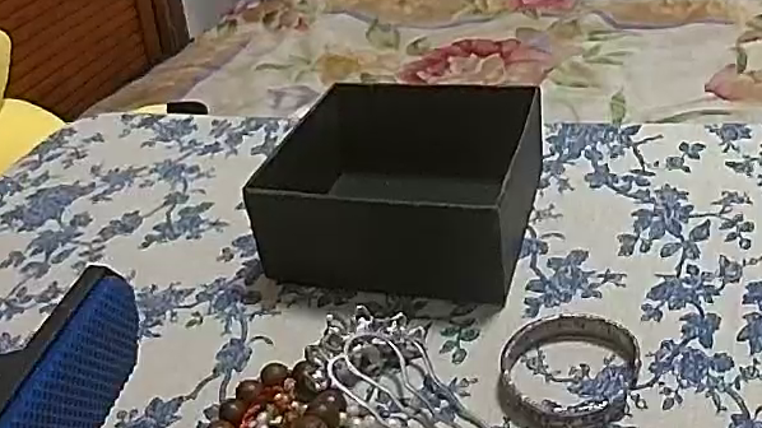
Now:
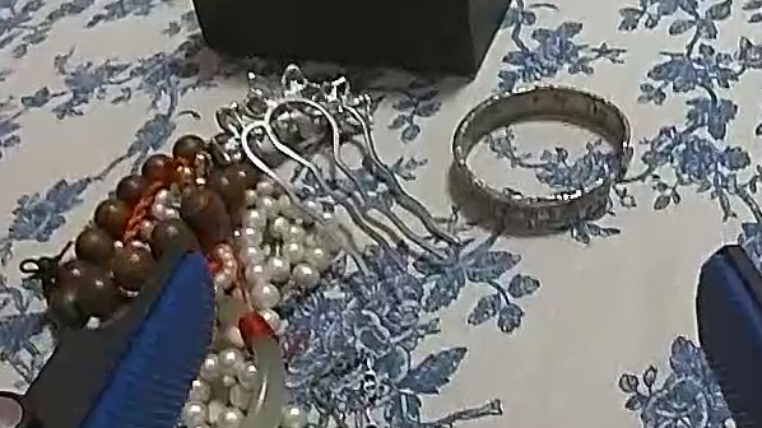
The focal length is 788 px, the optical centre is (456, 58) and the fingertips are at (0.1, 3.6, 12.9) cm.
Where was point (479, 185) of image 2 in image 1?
[524, 399]
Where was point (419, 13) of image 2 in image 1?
[461, 259]
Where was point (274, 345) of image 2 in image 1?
out of view
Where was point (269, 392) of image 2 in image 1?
out of view
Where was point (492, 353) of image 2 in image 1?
out of view
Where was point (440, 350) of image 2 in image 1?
out of view
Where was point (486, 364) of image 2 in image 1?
out of view
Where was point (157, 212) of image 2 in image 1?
out of view
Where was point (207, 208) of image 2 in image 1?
out of view
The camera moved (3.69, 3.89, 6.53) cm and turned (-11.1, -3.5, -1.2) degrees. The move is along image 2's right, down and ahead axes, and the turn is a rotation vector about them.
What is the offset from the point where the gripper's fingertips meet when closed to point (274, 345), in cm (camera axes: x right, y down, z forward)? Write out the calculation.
Match in image 1: out of view, so can't triangulate
Estimated depth: about 18.8 cm
Right of the camera: about -4.7 cm
Down from the camera: about 7.4 cm
Offset = (right, down, depth) - fingertips = (-4.7, 7.4, 18.8) - (0.1, 3.6, 12.9) = (-4.8, 3.8, 5.9) cm
Is that point where the fingertips would close? no
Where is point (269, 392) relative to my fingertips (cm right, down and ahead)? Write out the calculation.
Match in image 1: out of view, so can't triangulate
Estimated depth: about 17.5 cm
Right of the camera: about -4.5 cm
Down from the camera: about 8.1 cm
Offset = (right, down, depth) - fingertips = (-4.5, 8.1, 17.5) - (0.1, 3.6, 12.9) = (-4.6, 4.5, 4.6) cm
Is that point where the fingertips would close? no
